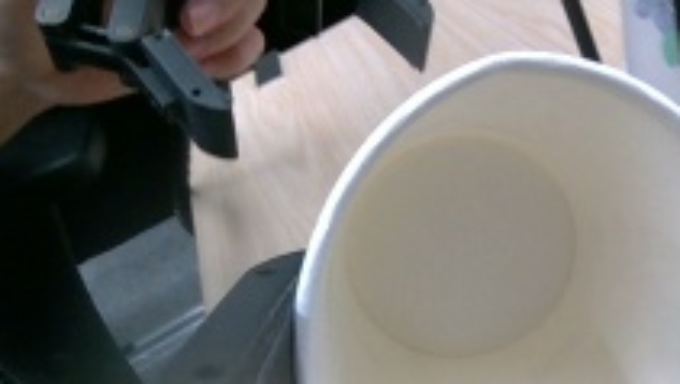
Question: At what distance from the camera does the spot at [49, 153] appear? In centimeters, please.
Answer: Looks like 44.2 centimeters.

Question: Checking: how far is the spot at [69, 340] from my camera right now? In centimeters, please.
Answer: 53.4 centimeters.

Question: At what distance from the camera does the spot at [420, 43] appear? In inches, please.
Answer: The depth is 10.2 inches.

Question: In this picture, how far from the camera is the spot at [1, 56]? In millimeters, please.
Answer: About 336 millimeters from the camera.

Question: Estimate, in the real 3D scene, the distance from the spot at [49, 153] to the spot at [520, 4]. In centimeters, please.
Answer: It's about 29.6 centimeters.

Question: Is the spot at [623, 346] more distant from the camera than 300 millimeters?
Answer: No

